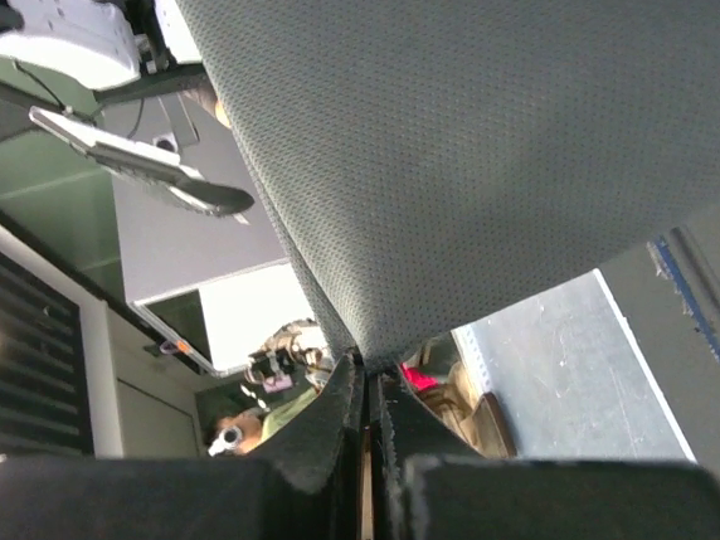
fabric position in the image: (539, 113)
